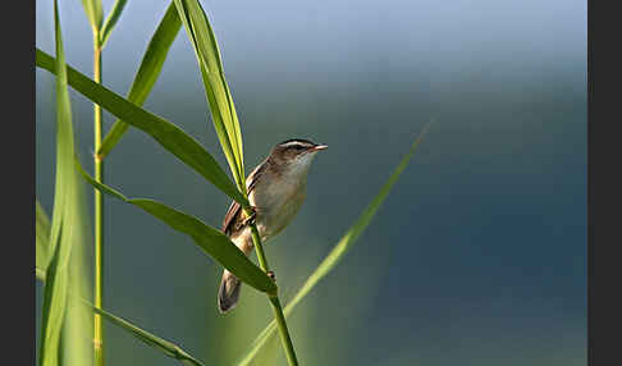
[INFO] depth of the bird at (268, 205): 60.5 centimeters.
